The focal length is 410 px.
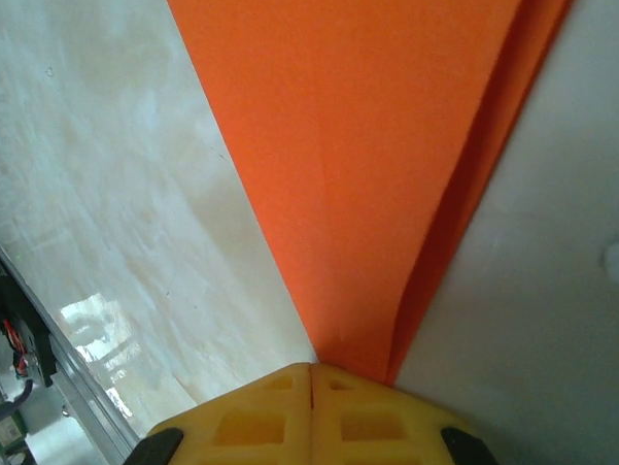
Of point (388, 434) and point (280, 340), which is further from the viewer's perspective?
point (280, 340)

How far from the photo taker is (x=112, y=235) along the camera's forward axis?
0.502ft

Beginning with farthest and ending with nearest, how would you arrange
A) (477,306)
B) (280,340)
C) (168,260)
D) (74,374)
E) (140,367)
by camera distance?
(74,374)
(140,367)
(168,260)
(280,340)
(477,306)

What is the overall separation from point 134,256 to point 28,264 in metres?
0.183

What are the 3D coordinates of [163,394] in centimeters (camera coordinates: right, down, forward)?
(-6.1, 6.7, 16.7)

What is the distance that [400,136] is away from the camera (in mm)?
63

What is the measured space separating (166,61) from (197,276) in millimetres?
58

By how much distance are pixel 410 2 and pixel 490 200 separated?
2.9 centimetres

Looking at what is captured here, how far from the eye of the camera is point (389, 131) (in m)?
0.064

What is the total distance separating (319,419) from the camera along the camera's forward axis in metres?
0.067

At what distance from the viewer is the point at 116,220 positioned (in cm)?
14.6

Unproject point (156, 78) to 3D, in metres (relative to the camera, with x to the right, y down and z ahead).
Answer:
(-0.039, -0.039, 0.102)

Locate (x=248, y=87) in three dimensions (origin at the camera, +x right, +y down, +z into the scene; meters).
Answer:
(-0.012, -0.029, 0.082)

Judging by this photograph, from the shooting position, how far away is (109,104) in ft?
0.404

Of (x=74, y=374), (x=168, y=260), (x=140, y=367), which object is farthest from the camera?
(x=74, y=374)

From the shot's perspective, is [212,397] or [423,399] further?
[212,397]

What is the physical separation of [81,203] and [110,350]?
7.9 cm

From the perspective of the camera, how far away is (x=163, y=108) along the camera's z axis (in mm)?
104

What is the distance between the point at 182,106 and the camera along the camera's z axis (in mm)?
98

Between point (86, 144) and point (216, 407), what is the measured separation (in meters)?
0.116

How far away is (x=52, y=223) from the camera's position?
0.205 metres

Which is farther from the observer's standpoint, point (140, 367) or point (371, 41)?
point (140, 367)

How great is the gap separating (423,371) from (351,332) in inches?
0.63
